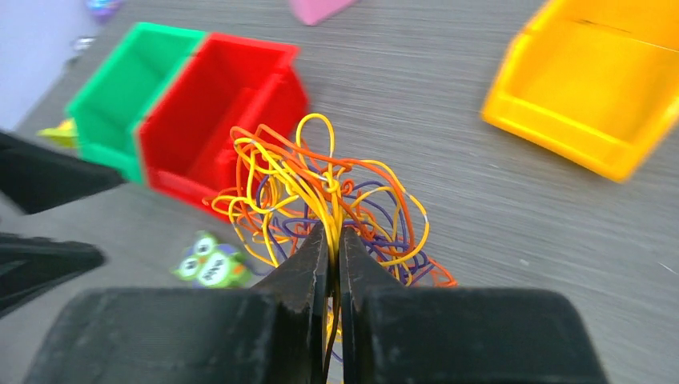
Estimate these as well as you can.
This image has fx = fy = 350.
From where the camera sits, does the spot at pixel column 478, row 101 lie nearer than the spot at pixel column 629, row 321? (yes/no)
no
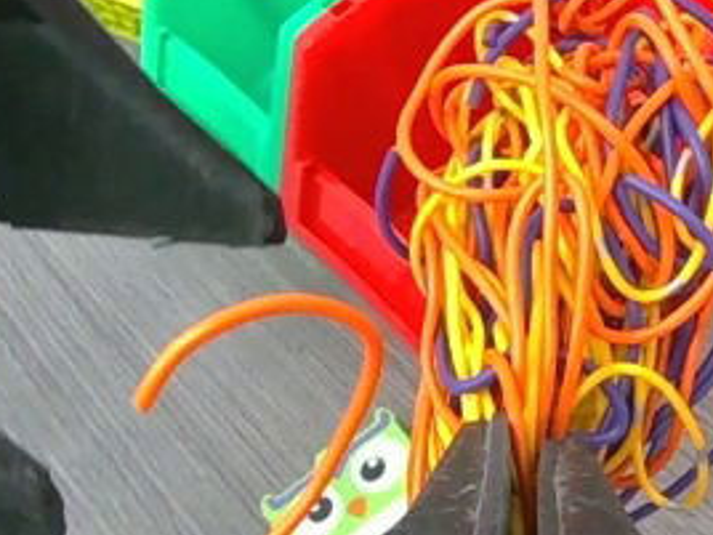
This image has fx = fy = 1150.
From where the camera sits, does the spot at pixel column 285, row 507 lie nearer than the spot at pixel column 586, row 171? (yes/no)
no
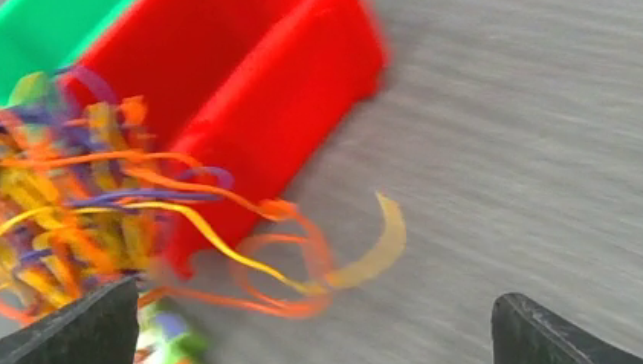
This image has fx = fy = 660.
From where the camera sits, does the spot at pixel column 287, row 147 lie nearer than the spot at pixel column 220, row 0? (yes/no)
yes
